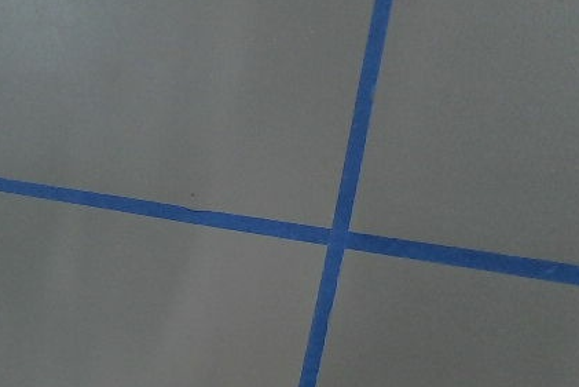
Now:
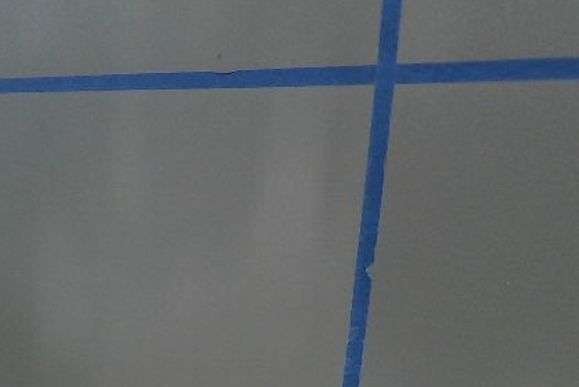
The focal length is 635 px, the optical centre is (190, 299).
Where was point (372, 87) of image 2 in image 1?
[325, 247]
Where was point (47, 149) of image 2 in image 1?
[19, 248]
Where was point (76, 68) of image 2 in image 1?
[59, 179]
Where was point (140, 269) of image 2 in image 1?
[91, 377]
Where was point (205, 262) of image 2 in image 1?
[153, 380]
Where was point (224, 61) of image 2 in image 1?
[197, 200]
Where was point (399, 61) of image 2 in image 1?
[351, 229]
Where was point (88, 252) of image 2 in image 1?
[43, 352]
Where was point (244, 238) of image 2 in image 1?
[193, 364]
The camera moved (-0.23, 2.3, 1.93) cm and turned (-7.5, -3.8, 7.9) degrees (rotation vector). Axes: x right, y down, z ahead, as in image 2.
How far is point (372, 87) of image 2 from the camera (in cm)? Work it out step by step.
In image 1: (325, 247)
Lens distortion: small
With the camera's turn undone = (325, 247) rotated by (7.5, 3.8, -7.9) degrees = (358, 139)
Disparity in y = 139 - 87 = 52 px
Pixels from centre = 139 - 299 = -160 px
Depth = (focal length · move down - pixels from centre · move ahead) / disparity = (635 · 2.3 - (-160) · 1.93) / 52 = (1460.5 - (-308.8)) / 52 = 1769.3 / 52 = 34.0 cm
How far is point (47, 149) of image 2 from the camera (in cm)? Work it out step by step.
In image 1: (19, 248)
Lens distortion: small
With the camera's turn undone = (19, 248) rotated by (7.5, 3.8, -7.9) degrees = (50, 186)
Disparity in y = 186 - 149 = 37 px
Pixels from centre = 186 - 299 = -113 px
Depth = (focal length · move down - pixels from centre · move ahead) / disparity = (635 · 2.3 - (-113) · 1.93) / 37 = (1460.5 - (-218.09)) / 37 = 1678.59 / 37 = 45.4 cm
